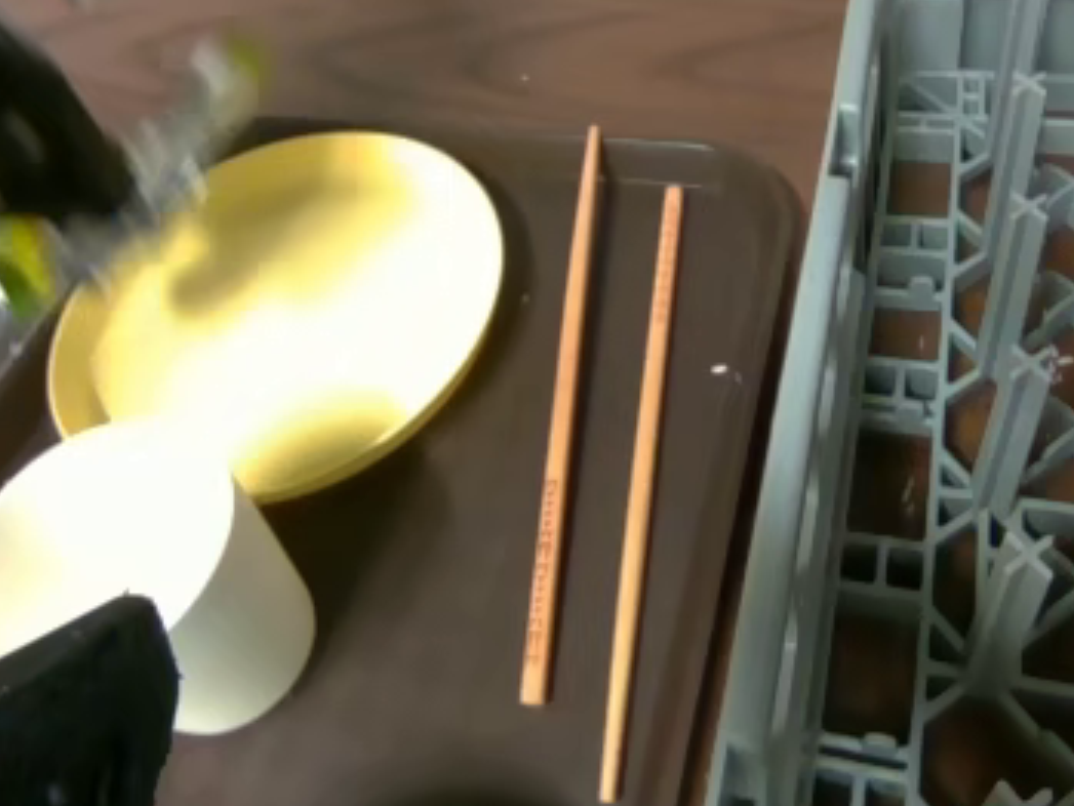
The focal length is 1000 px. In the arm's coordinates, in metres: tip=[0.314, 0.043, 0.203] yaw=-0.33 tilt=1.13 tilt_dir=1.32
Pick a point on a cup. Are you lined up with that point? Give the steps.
Cup: at (121, 518)
Spot straight below the gripper: below the picture
Gap right in the picture ~ -0.174 m
Gap up in the picture ~ 0.103 m
Picture right, in the arm's axes = (cos(yaw), sin(yaw)) = (cos(-0.33), sin(-0.33)) = (0.946, -0.324)
Picture up, in the arm's axes = (-sin(yaw), cos(yaw)) = (0.324, 0.946)
Move = gap right * picture right + gap up * picture up = -0.174 * (0.946, -0.324) + 0.103 * (0.324, 0.946) = (-0.131, 0.154) m
Goal = tip + move = (0.314, 0.043) + (-0.131, 0.154) = (0.183, 0.197) m
Distance to move = sqrt((-0.131)**2 + 0.154**2) = 0.202 m
Lined up (within 0.02 m)? 0.202 >= 0.02, so no
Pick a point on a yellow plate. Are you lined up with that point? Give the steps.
Yellow plate: at (278, 333)
Spot straight below the gripper: below the picture
Gap right in the picture ~ -0.185 m
Gap up in the picture ~ 0.222 m
Picture right, in the arm's axes = (cos(yaw), sin(yaw)) = (cos(-0.33), sin(-0.33)) = (0.946, -0.324)
Picture up, in the arm's axes = (-sin(yaw), cos(yaw)) = (0.324, 0.946)
Move = gap right * picture right + gap up * picture up = -0.185 * (0.946, -0.324) + 0.222 * (0.324, 0.946) = (-0.103, 0.270) m
Goal = tip + move = (0.314, 0.043) + (-0.103, 0.270) = (0.211, 0.313) m
Distance to move = sqrt((-0.103)**2 + 0.270**2) = 0.289 m
Lined up (within 0.02 m)? 0.289 >= 0.02, so no
